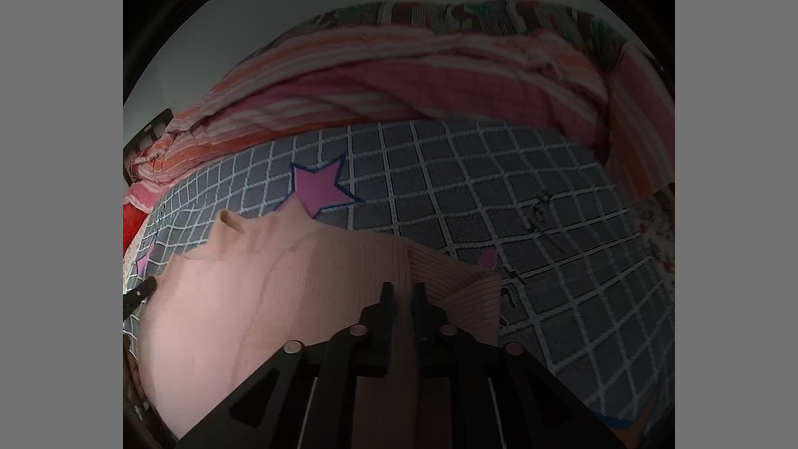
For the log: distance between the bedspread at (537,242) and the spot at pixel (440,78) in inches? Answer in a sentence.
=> The segment joining the bedspread at (537,242) and the spot at pixel (440,78) has a length of 9.7 inches.
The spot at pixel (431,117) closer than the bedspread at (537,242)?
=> no
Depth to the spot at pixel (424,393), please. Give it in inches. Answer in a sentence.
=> The spot at pixel (424,393) sits 3.3 inches from the camera.
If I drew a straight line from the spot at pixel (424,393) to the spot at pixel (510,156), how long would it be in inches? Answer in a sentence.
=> Taking depth into account, the spot at pixel (424,393) and the spot at pixel (510,156) are 9.9 inches apart.
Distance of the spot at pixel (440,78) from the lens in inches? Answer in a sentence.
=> The distance between the camera and the spot at pixel (440,78) comes out to 9.2 inches.
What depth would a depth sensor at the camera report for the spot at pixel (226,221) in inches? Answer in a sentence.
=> The spot at pixel (226,221) has a depth from the camera of 7.3 inches.
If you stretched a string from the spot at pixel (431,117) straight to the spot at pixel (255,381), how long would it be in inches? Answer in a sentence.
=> The spot at pixel (255,381) lies at a distance from the spot at pixel (431,117) of about 12.9 inches.
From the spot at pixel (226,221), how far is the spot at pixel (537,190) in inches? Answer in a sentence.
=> The 3D distance between the spot at pixel (226,221) and the spot at pixel (537,190) comes to 14.0 inches.
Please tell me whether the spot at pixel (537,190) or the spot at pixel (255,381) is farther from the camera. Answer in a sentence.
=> When the spot at pixel (537,190) and the spot at pixel (255,381) are compared by camera distance, the farther is the spot at pixel (537,190).
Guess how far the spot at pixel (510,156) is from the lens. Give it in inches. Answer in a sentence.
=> The spot at pixel (510,156) is at a depth of 8.8 inches.
